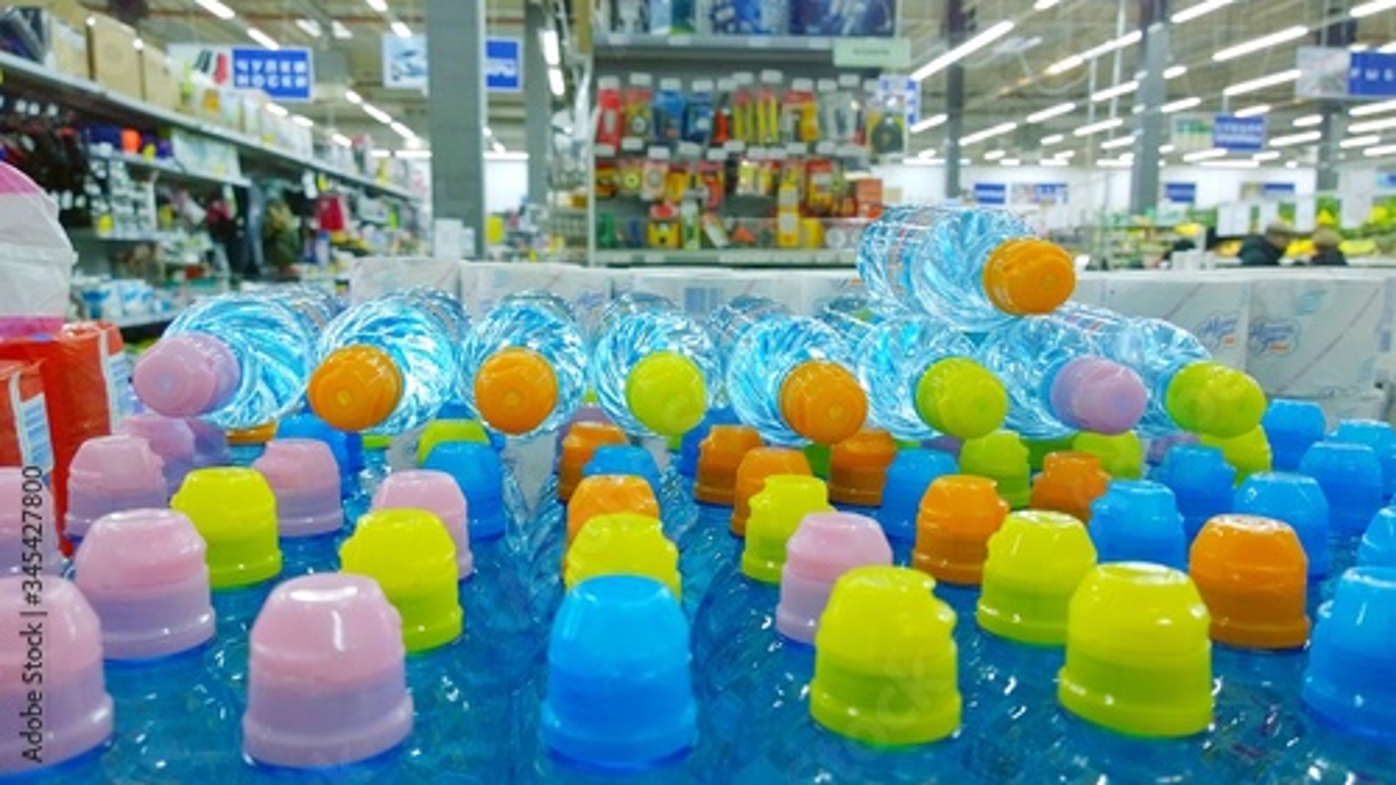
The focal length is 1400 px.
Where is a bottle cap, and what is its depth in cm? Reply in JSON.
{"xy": [325, 674], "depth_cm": 28.9}
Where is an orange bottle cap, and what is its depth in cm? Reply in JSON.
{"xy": [1252, 582], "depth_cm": 35.8}
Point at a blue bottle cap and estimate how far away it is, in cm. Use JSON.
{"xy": [618, 677], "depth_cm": 28.9}
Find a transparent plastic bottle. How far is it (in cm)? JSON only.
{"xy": [964, 263], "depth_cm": 54.3}
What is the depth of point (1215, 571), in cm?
36.0
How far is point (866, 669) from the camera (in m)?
0.300
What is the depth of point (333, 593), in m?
0.293
